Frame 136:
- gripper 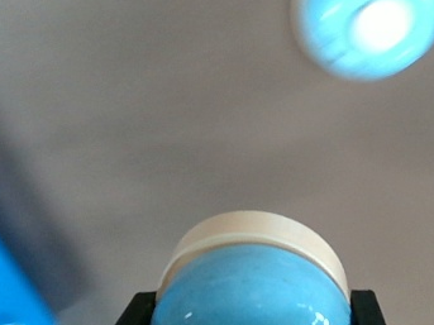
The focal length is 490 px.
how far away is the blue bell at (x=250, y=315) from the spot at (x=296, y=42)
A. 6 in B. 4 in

A

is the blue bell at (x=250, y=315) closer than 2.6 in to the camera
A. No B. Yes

A

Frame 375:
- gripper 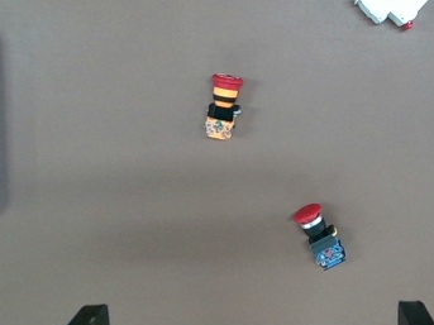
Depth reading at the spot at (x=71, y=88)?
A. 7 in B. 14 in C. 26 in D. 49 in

C

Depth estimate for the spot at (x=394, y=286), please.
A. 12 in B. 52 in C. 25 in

C

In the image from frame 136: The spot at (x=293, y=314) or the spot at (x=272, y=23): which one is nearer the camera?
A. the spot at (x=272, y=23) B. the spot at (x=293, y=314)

B

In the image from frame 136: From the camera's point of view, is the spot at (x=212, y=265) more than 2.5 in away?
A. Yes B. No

A

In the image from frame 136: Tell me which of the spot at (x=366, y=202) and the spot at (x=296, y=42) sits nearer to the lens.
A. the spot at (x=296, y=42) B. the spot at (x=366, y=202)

A

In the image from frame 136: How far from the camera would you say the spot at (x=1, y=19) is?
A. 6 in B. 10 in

B

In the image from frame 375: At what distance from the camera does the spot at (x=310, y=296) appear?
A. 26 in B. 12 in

A

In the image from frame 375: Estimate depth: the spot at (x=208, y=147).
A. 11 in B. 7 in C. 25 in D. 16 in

C

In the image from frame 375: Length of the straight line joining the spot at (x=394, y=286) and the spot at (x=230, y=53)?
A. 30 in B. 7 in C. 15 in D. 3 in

C

